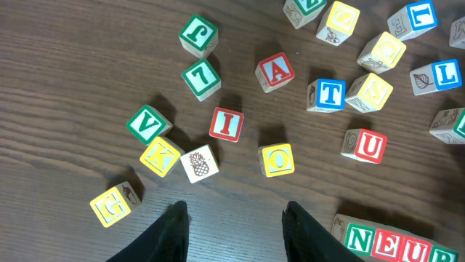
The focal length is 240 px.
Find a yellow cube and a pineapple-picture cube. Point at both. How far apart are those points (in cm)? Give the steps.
Yellow cube: at (368, 93), depth ≈ 24.6 cm
Pineapple-picture cube: at (197, 160), depth ≈ 23.4 cm
Difference across the image ≈ 19.0 cm
Depth difference = 24.6 - 23.4 = 1.2 cm
Total distance = sqrt(difference across the image^2 + depth difference^2) = sqrt(19.0^2 + 1.2^2) = 19.0 cm
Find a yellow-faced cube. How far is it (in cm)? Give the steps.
Location: (275, 153)
Edges: (260, 162), (292, 157)
Span in pixels = sqrt((292 - 260)^2 + (162 - 157)^2) = 32 px
Real span ≈ 3.3 cm
Distance from the camera = focal length * real span / span in pixels = 240 * 3.3 / 32 = 24.8 cm
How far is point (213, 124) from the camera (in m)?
0.236
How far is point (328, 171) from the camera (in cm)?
27.1
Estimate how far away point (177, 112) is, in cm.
26.5
